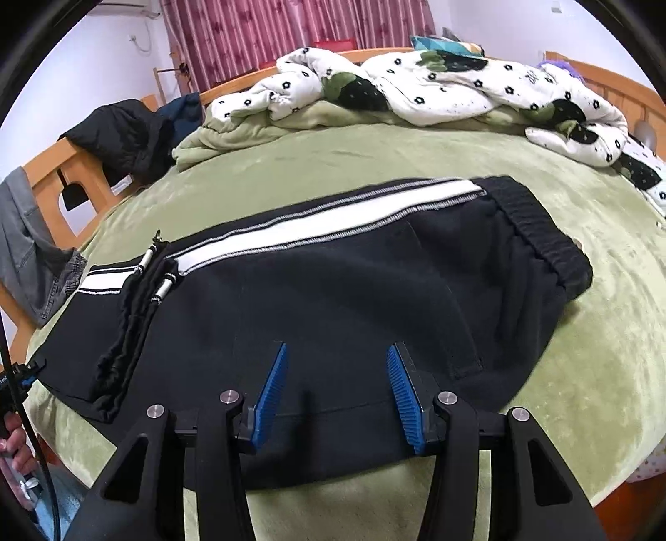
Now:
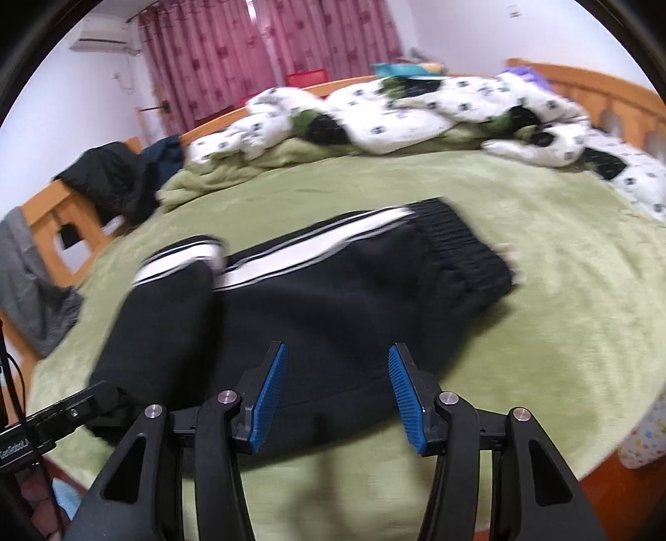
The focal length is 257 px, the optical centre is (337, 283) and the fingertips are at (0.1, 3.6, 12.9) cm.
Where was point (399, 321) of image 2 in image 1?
[480, 311]
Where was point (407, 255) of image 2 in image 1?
[485, 235]
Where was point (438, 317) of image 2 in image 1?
[533, 312]
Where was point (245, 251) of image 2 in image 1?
[276, 211]
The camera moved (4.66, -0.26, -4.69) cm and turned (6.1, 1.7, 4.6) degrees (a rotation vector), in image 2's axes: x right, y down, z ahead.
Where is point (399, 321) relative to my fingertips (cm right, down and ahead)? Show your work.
In image 1: (480, 311)
Lens distortion: too large to triangulate
Depth ≈ 20.9 cm
Right of the camera = (x - centre x) · depth / focal length = (399 - 337) · 20.9 / 257 = 5.0 cm
Down from the camera = (y - centre y) · depth / focal length = (321 - 283) · 20.9 / 257 = 3.1 cm
Offset = (right, down, depth) - fingertips = (5.0, 3.1, 20.9) - (0.1, 3.6, 12.9) = (4.9, -0.5, 8.0) cm
Between the fingers? no
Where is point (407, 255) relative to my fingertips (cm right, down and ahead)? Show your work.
In image 1: (485, 235)
Lens distortion: too large to triangulate
Depth ≈ 23.5 cm
Right of the camera = (x - centre x) · depth / focal length = (407 - 337) · 23.5 / 257 = 6.4 cm
Down from the camera = (y - centre y) · depth / focal length = (255 - 283) · 23.5 / 257 = -2.6 cm
Offset = (right, down, depth) - fingertips = (6.4, -2.6, 23.5) - (0.1, 3.6, 12.9) = (6.3, -6.2, 10.6) cm
Between the fingers? no
